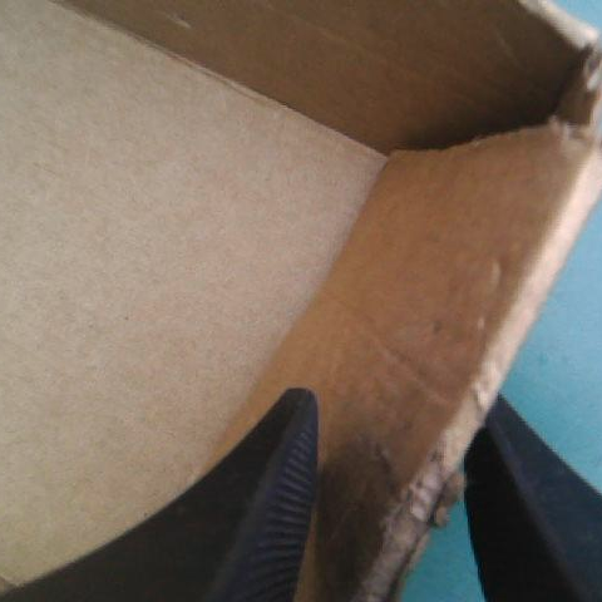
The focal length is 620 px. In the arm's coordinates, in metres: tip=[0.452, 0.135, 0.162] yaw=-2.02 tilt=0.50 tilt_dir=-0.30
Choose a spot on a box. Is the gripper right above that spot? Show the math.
Box: at (253, 200)
Where the gripper would land: (391, 434)
Error right in the image ≈ -0.050 m
Error up in the image ≈ 0.065 m
Image right, in the arm's axes = (cos(yaw), sin(yaw)) = (cos(-2.02), sin(-2.02)) = (-0.434, -0.901)
Image up, in the arm's axes = (-sin(yaw), cos(yaw)) = (0.901, -0.434)
Move = error right × image right + error up × image up = -0.050 × (-0.434, -0.901) + 0.065 × (0.901, -0.434) = (0.080, 0.017) m
New position = tip + move = (0.452, 0.135) + (0.080, 0.017) = (0.532, 0.152) m
Distance to move = √(0.080² + 0.017²) = 0.082 m
Lined up (within 0.02 m)? 0.082 ≥ 0.02, so no
